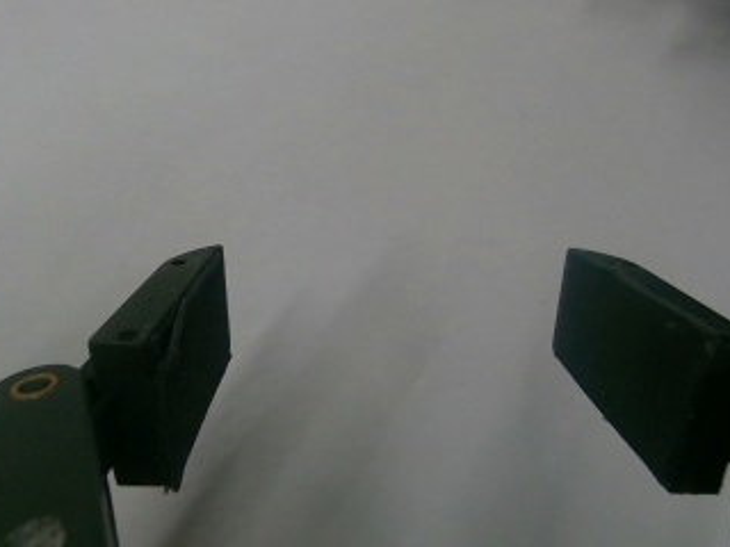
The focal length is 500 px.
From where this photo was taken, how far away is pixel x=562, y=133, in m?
0.193 meters.
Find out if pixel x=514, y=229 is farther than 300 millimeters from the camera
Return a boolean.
False
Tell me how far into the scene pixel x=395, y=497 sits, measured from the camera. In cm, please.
12.0 centimeters.
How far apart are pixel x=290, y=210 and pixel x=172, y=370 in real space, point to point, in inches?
3.5 inches.
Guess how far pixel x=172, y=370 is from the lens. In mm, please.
70 millimeters.
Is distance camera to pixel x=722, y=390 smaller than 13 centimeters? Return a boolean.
True
